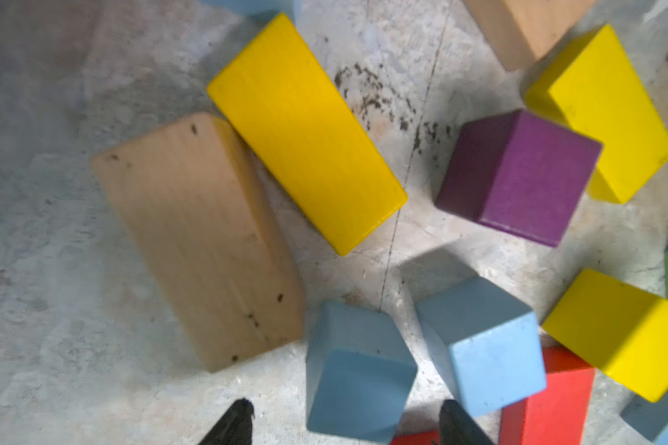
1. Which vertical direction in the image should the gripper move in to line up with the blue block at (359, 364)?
up
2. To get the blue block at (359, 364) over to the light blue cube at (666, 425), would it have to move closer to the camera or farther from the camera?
farther
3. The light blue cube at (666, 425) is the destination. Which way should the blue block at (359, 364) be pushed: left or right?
right
